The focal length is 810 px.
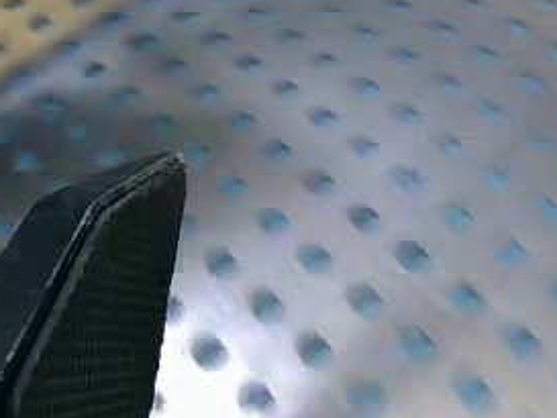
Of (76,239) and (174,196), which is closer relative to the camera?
(76,239)

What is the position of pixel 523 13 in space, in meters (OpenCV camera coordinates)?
(0.072, -0.057, 0.226)

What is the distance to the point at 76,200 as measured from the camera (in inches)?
3.22

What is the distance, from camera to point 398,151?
0.651 ft

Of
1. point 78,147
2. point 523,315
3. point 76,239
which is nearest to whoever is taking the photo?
point 76,239

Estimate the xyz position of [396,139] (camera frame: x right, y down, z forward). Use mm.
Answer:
(30, -17, 201)

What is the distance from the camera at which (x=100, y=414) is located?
77mm

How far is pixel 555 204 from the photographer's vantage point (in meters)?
0.182

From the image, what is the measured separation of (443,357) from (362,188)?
47 mm

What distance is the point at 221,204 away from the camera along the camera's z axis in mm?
197

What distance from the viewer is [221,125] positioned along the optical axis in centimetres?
21.4

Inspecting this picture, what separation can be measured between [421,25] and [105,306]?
0.171 metres

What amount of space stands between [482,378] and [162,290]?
0.089 m

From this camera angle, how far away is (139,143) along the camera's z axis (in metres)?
0.216

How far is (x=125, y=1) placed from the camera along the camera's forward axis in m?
0.248

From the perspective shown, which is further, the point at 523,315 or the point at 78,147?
the point at 78,147

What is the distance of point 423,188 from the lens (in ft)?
0.622

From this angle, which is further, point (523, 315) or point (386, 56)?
point (386, 56)

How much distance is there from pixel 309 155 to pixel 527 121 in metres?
0.057

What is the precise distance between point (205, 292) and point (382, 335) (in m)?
0.041

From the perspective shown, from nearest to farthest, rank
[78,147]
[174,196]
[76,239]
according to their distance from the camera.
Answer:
[76,239] < [174,196] < [78,147]

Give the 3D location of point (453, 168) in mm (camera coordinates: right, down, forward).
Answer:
(43, -10, 193)
